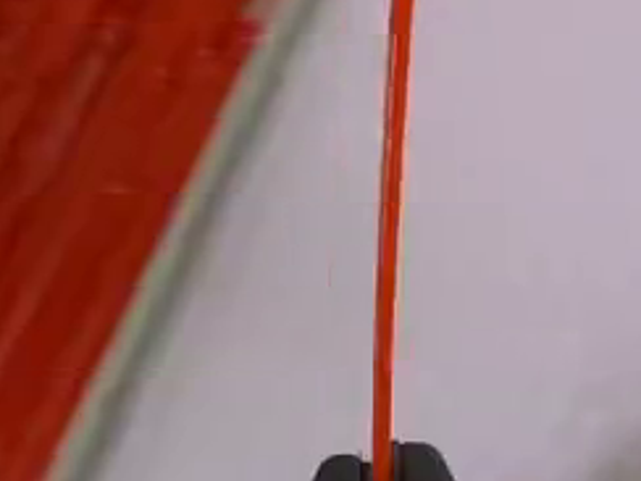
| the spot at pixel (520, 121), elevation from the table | 0.0 centimeters |
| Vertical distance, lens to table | 25.5 centimeters |
